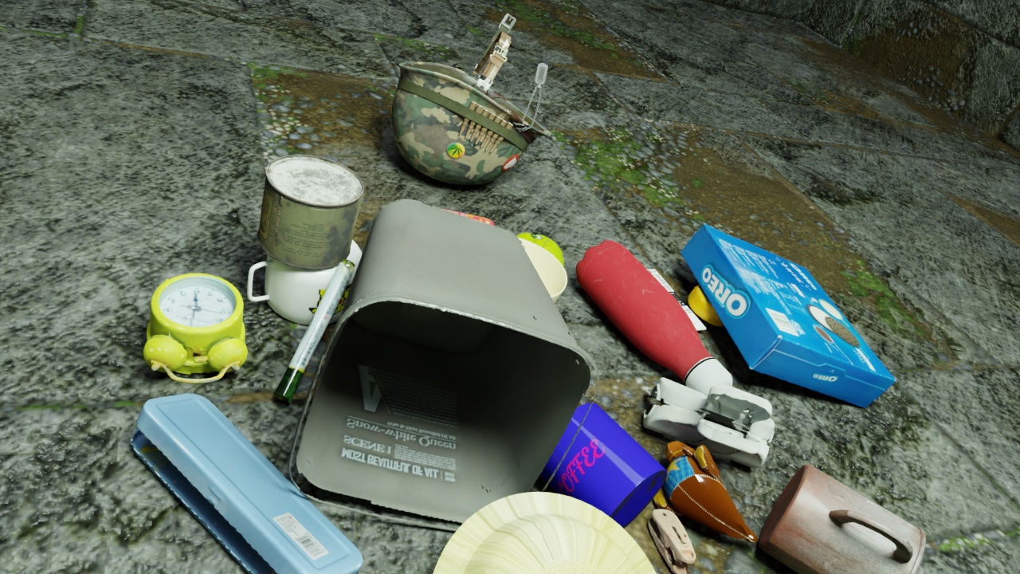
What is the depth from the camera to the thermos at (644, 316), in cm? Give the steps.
Edges: (591, 246), (725, 385)
Actual size across the line of sight ≈ 22.3 cm
Size in the image = √((725 − 591)² + (385 − 246)²) = 193 px
Focal length ≈ 730 px
Depth = focal length × actual size ÷ size in the image = 730 × 22.3 ÷ 193 = 84.3 cm
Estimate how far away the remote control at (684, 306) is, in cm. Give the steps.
Edges: (652, 268), (703, 331)
Actual size across the line of sight ≈ 10.6 cm
Size in the image = √((703 − 652)² + (331 − 268)²) = 81 px
Depth = focal length × actual size ÷ size in the image = 730 × 10.6 ÷ 81 = 95.5 cm
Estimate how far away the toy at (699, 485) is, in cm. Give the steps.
Edges: (655, 495), (757, 538)
Actual size across the line of sight ≈ 10.2 cm
Size in the image = √((757 − 655)² + (538 − 495)²) = 111 px
Depth = focal length × actual size ÷ size in the image = 730 × 10.2 ÷ 111 = 67.1 cm
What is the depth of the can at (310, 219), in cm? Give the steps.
Edges: (311, 155), (311, 270)
Actual size across the line of sight ≈ 11.0 cm
Size in the image = 270 − 155 = 115 px
Depth = focal length × actual size ÷ size in the image = 730 × 11.0 ÷ 115 = 69.8 cm
